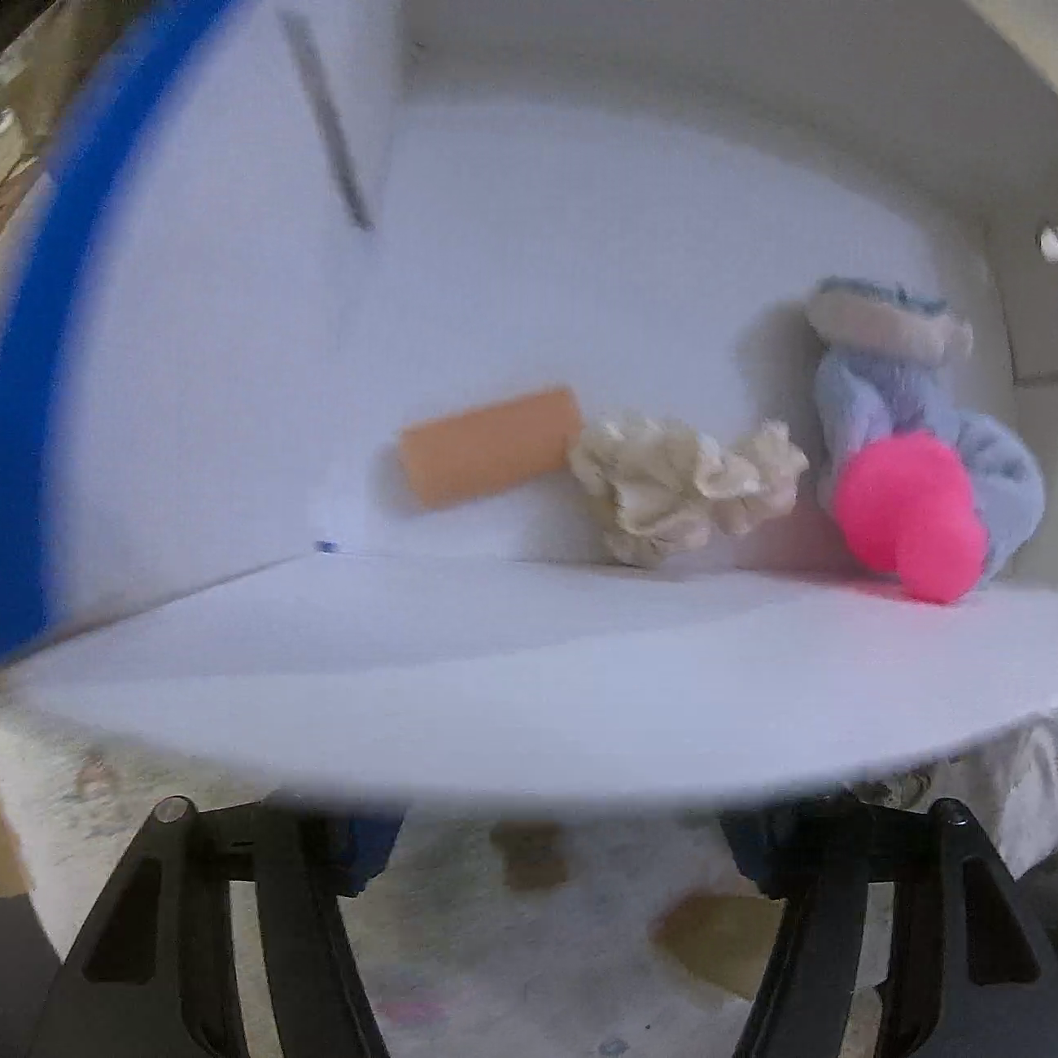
(1) Point to the orange block, then give the depth in centimeters. Return JSON.
Solution: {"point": [487, 456], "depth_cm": 12.7}
(2) How far away from the viewer does the pink ball toy sit in centimeters? Return JSON.
Solution: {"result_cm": 11.3}
